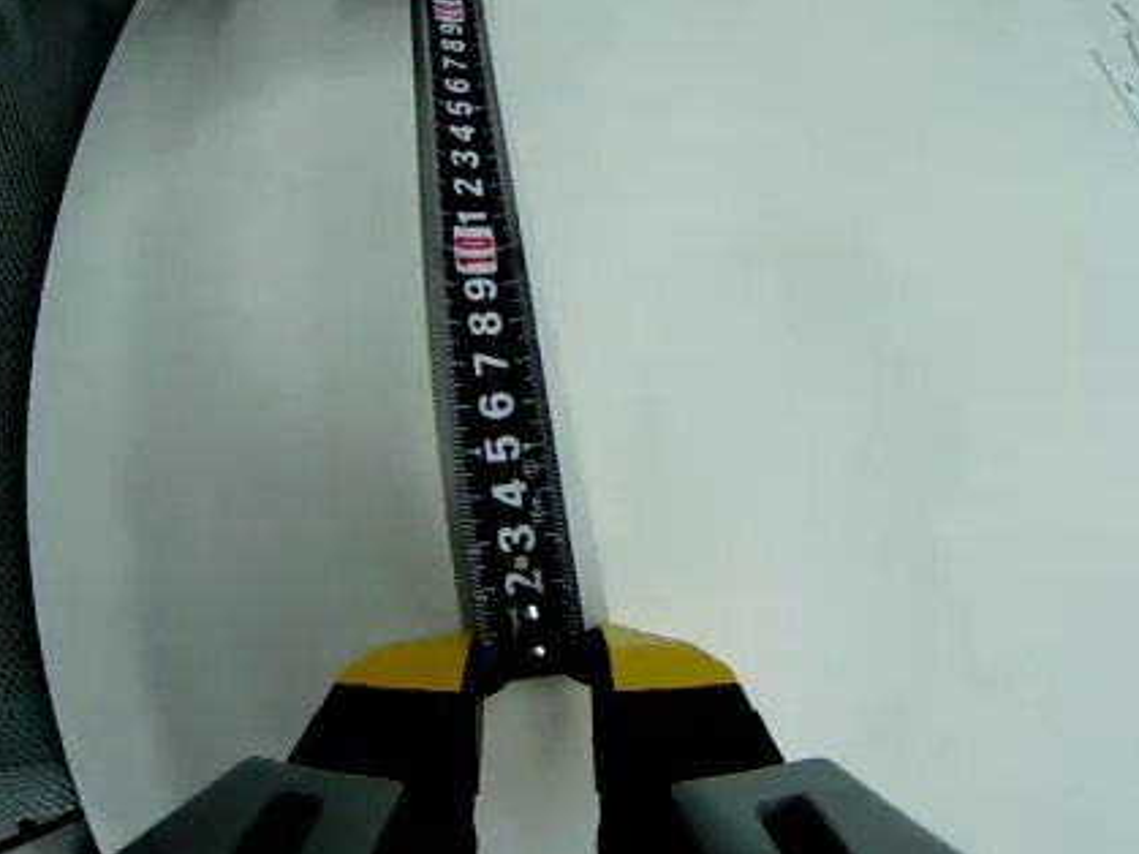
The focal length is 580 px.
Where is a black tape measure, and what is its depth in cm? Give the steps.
Pixel: (493, 414)
Edges: (432, 332), (534, 317)
Size in pixels = sqrt((534 - 432)^2 + (332 - 317)^2) = 103 px
True size: about 2.5 cm
Depth = focal length * true size / size in pixels = 580 * 2.5 / 103 = 14.1 cm
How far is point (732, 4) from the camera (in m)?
0.182
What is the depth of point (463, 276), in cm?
14.0
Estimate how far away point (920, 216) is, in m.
0.154
